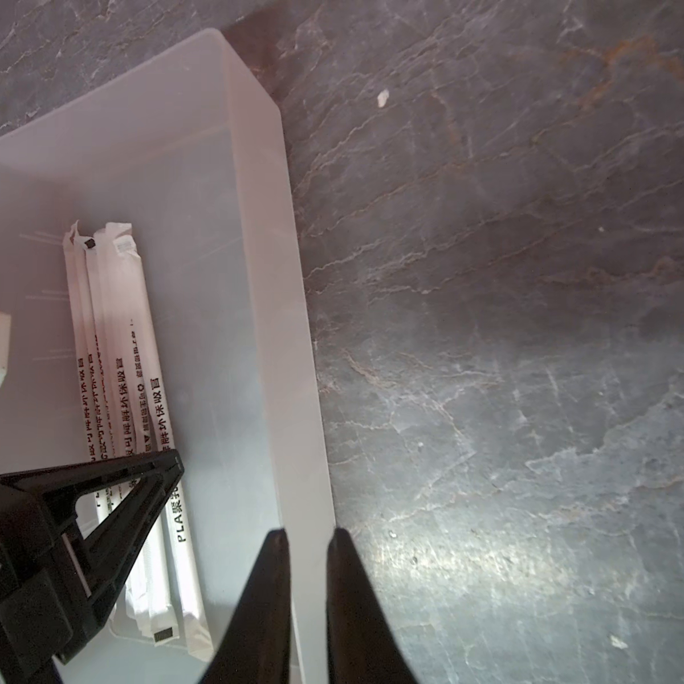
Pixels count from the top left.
**Question:** What is the projected distance from the fingertips to the translucent storage box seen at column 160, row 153 along the approach direction? Round it.
**Answer:** Close to 19 cm.

**Question:** lateral delta fingertips to the translucent storage box
Round it.
**Answer:** It's 9 cm left.

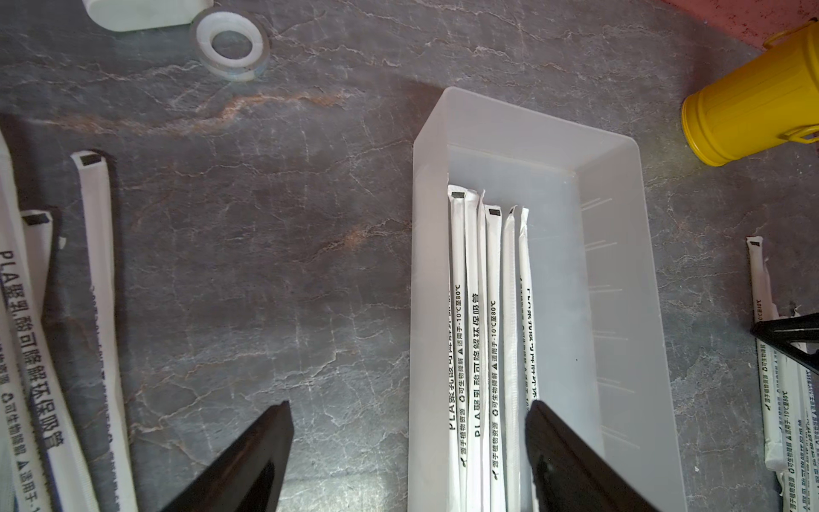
**Question:** What is the projected distance from the fingertips to the storage box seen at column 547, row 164 along the approach direction? Round it.
**Answer:** Close to 21 cm.

**Question:** lateral delta fingertips to the storage box
Round it.
**Answer:** It's 13 cm right.

